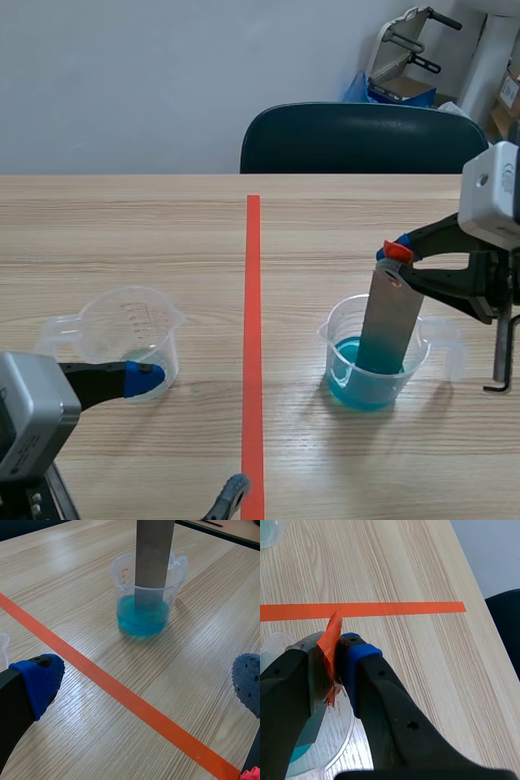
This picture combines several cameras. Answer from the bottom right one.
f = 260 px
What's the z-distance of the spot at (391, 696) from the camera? 3.1 inches.
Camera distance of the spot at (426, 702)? 14.0 inches.
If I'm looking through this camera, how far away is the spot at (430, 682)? 14.6 inches.
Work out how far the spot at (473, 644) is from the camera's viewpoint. 17.6 inches.
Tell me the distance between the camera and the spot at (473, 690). 16.2 inches.
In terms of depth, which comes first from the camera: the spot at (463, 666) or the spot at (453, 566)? The spot at (463, 666).
